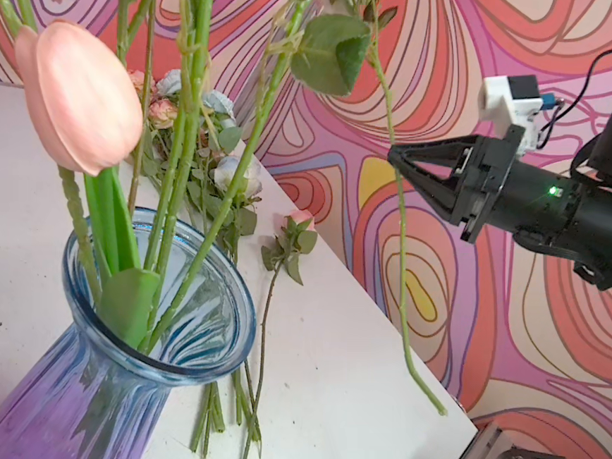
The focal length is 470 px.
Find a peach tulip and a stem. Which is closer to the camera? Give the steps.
Peach tulip: pixel (76, 81), depth ≈ 14.5 cm
Stem: pixel (86, 249), depth ≈ 19.9 cm
Depths: 14.5 < 19.9
Closer: peach tulip
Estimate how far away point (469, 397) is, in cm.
77.9
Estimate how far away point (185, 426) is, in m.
0.45
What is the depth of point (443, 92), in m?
0.78
